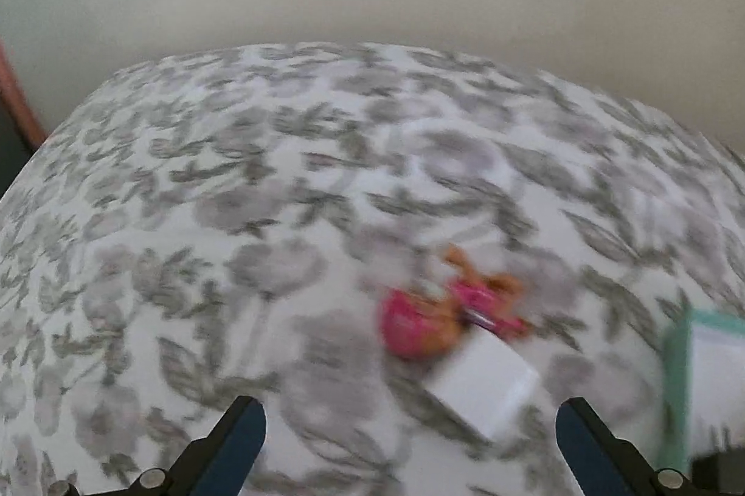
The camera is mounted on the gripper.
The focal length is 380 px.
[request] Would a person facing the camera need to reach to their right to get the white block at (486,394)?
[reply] No
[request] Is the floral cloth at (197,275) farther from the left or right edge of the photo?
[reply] Right
